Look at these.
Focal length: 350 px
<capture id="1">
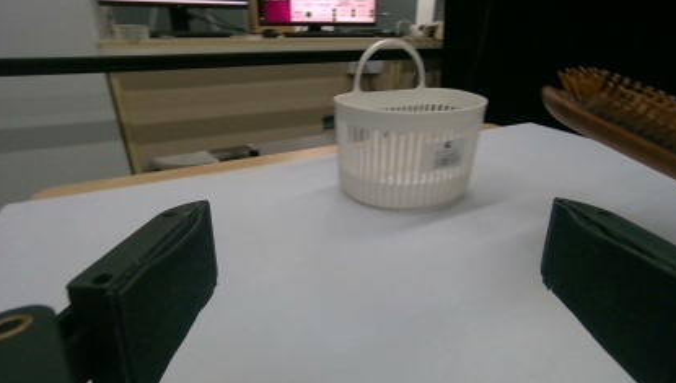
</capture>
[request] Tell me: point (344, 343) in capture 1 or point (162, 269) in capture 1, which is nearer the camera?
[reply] point (162, 269) in capture 1
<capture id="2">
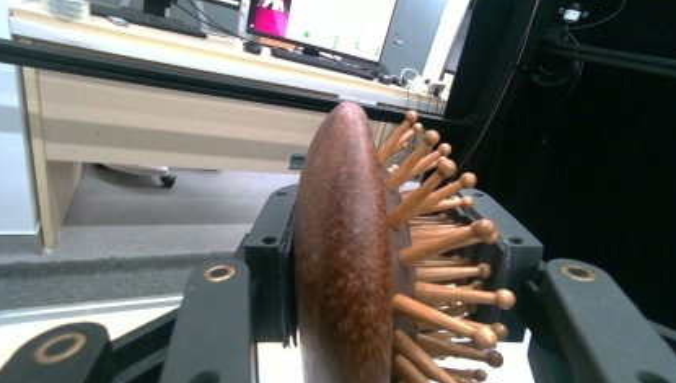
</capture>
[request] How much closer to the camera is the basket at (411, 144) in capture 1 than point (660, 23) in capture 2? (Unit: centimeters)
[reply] 63.2 centimetres
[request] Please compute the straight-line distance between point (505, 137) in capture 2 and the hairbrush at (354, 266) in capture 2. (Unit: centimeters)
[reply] 134.4 centimetres
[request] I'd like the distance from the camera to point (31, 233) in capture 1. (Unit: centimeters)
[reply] 31.6 centimetres
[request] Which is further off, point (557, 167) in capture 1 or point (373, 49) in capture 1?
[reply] point (557, 167) in capture 1
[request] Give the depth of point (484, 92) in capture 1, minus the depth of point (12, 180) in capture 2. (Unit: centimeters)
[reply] 45.4 centimetres
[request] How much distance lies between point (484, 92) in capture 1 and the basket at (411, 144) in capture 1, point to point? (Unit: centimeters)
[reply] 135.5 centimetres
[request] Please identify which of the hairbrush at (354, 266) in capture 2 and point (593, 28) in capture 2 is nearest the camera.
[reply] the hairbrush at (354, 266) in capture 2
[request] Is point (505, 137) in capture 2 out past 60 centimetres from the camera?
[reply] yes
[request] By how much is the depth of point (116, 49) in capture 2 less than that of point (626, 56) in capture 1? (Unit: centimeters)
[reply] 20.2 centimetres
